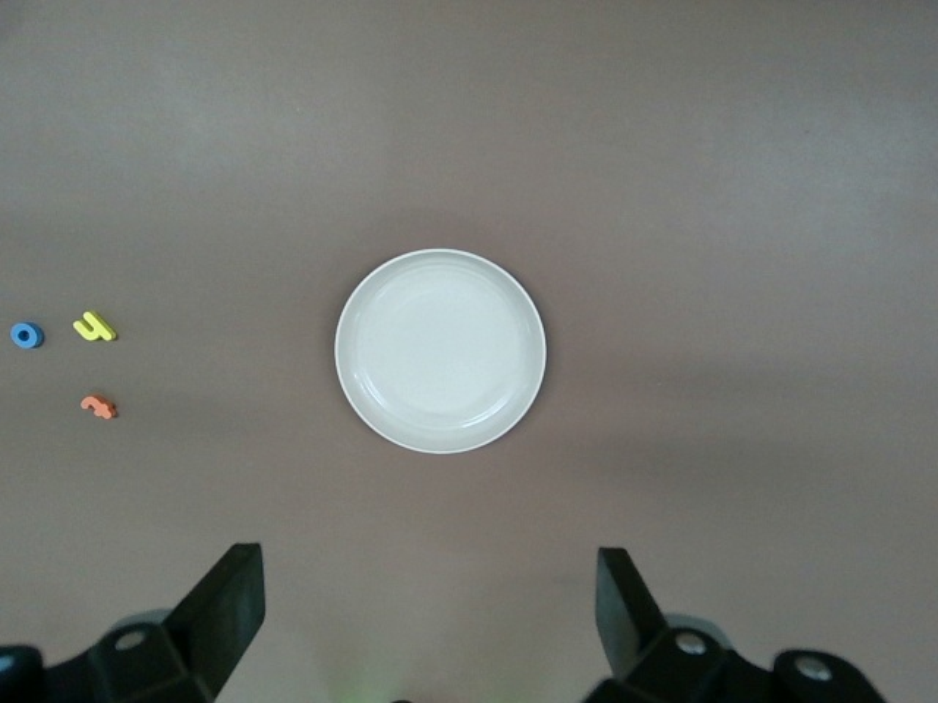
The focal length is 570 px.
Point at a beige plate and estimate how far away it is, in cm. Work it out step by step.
Position in the image: (440, 352)
Edge pixels: (334, 351), (547, 351)
Apparent size = 547 − 334 = 213 px
True size ≈ 20.2 cm
Distance from the camera = focal length × true size ÷ apparent size = 570 × 20.2 ÷ 213 = 54.1 cm
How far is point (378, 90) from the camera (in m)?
0.505
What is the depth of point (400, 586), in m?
0.619
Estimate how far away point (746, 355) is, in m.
0.556
